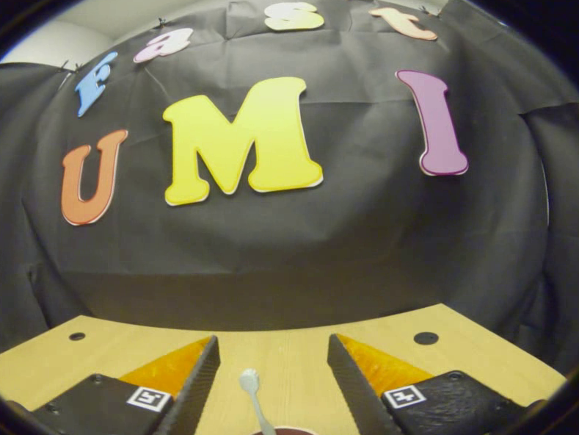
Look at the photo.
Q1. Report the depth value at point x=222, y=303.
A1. 46.3 centimetres

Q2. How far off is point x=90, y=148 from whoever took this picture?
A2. 46.5 centimetres

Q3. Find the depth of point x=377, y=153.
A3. 45.1 centimetres

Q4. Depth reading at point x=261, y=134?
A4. 47.9 centimetres

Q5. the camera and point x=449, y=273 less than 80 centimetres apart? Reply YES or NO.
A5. YES

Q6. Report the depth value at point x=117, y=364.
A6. 27.3 centimetres

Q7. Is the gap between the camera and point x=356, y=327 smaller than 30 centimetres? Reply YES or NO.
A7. NO

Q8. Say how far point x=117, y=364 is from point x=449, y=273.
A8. 76.1 centimetres

